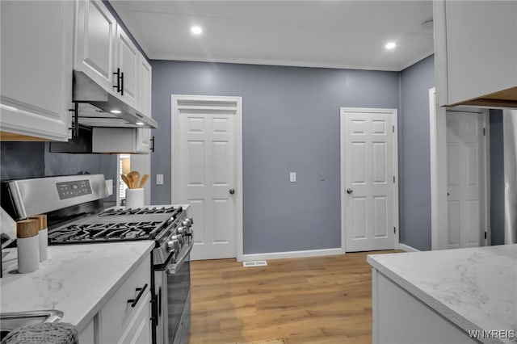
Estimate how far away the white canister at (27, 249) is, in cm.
87.2
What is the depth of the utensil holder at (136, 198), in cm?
220.3
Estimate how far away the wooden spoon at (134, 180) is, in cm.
224.8
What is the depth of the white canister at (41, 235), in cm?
97.3
